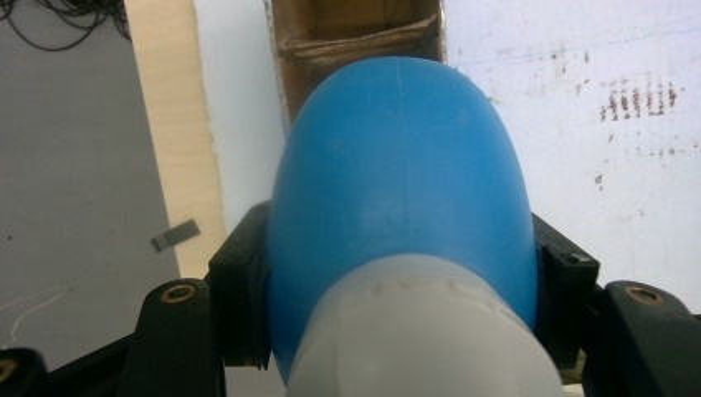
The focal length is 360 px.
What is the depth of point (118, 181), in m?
1.14
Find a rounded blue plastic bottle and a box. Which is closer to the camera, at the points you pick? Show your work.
Rounded blue plastic bottle: pixel (400, 184), depth ~ 7.3 cm
Box: pixel (346, 30), depth ~ 37.1 cm
Depths: 7.3 < 37.1
Closer: rounded blue plastic bottle
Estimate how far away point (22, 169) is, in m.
1.17
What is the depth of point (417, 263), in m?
0.07
